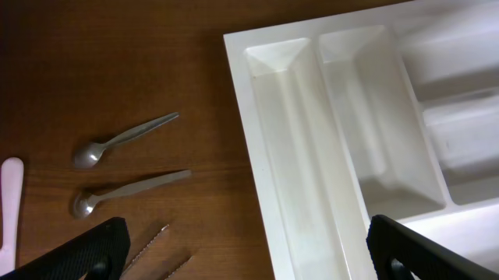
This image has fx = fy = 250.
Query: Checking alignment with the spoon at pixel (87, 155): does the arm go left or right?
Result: left
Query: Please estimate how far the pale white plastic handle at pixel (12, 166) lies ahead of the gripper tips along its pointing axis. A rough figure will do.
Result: around 16 centimetres
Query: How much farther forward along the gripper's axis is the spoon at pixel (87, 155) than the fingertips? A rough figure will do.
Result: around 17 centimetres
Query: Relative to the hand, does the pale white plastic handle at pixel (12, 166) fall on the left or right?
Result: left
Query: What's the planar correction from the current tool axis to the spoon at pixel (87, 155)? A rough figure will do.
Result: left: 18 centimetres; down: 7 centimetres
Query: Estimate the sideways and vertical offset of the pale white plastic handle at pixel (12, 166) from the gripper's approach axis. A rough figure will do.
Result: left: 26 centimetres; down: 8 centimetres
